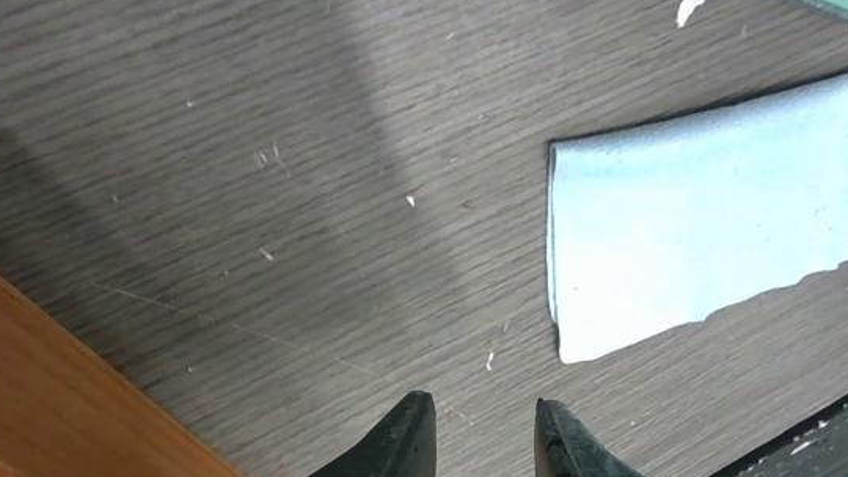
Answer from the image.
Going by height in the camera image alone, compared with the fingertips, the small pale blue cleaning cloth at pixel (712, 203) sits higher.
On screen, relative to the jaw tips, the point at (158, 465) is lower.
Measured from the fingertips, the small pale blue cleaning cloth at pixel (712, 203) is 9.8 centimetres away.
